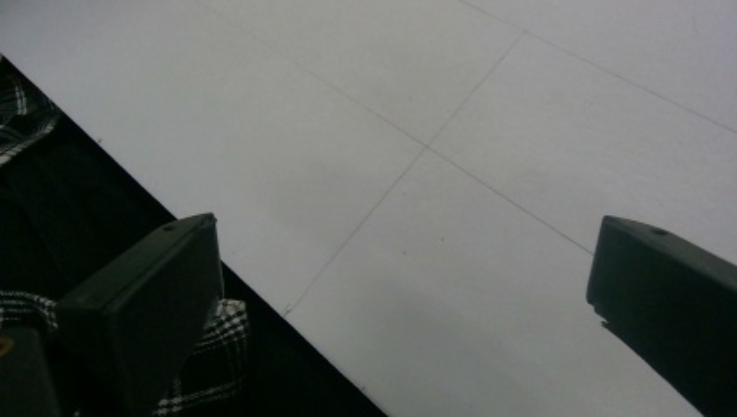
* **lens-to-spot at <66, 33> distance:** 10.0 inches
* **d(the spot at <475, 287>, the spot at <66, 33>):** 12.1 inches
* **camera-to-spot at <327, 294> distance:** 6.9 inches
